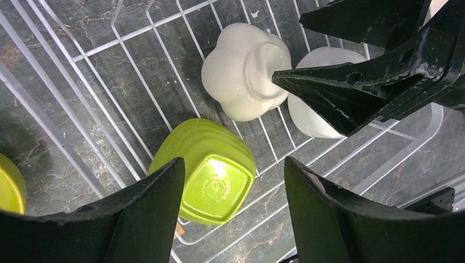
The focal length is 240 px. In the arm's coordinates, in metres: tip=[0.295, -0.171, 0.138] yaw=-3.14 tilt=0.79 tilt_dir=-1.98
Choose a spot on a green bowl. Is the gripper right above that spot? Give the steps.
Green bowl: at (217, 154)
Spot straight below the gripper: (207, 142)
Error right in the picture ≈ 0.007 m
Error up in the picture ≈ -0.009 m
Picture right, in the arm's axes = (cos(yaw), sin(yaw)) = (cos(-3.14), sin(-3.14)) = (-1.000, -0.002)
Picture up, in the arm's axes = (-sin(yaw), cos(yaw)) = (0.002, -1.000)
Move = error right × picture right + error up × picture up = 0.007 × (-1.000, -0.002) + (-0.009) × (0.002, -1.000) = (-0.007, 0.009) m
New position = tip + move = (0.295, -0.171) + (-0.007, 0.009) = (0.288, -0.162) m
Length of the move = √((-0.007)² + 0.009²) = 0.011 m
Lined up (within 0.02 m)? 0.011 < 0.02, so yes
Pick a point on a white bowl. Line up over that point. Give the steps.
White bowl: at (323, 57)
Spot straight below the gripper: (207, 142)
Error right in the picture ≈ 0.135 m
Error up in the picture ≈ 0.080 m
Picture right, in the arm's axes = (cos(yaw), sin(yaw)) = (cos(-3.14), sin(-3.14)) = (-1.000, -0.002)
Picture up, in the arm's axes = (-sin(yaw), cos(yaw)) = (0.002, -1.000)
Move = error right × picture right + error up × picture up = 0.135 × (-1.000, -0.002) + 0.080 × (0.002, -1.000) = (-0.135, -0.080) m
New position = tip + move = (0.295, -0.171) + (-0.135, -0.080) = (0.160, -0.251) m
Length of the move = √((-0.135)² + (-0.080)²) = 0.157 m
Lined up before the move (within 0.02 m)? 0.157 ≥ 0.02, so no
